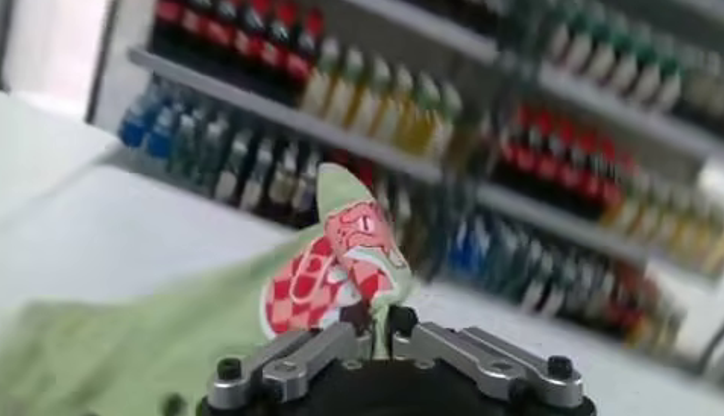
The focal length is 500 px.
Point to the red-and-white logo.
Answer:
(336,271)

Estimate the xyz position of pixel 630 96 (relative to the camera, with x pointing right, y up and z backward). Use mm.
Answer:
(757, 314, -1416)

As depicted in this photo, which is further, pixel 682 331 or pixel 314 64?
pixel 682 331

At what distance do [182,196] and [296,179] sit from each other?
2.773ft

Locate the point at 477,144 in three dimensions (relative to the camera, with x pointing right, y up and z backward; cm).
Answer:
(29.8, 16.3, -129.9)

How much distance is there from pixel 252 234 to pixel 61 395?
282mm

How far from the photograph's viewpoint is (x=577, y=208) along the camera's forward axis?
151.2 cm

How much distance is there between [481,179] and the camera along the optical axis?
1.313 meters

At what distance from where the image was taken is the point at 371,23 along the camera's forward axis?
1.552m

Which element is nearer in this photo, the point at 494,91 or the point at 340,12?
the point at 494,91

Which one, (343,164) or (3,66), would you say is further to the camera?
(3,66)

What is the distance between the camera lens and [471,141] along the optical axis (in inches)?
52.42

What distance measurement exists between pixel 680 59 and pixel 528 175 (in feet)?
1.662

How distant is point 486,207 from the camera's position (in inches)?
67.73

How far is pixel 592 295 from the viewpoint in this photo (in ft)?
5.166

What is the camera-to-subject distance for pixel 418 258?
56.42 inches

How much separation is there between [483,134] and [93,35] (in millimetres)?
1572

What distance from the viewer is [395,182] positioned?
1611mm
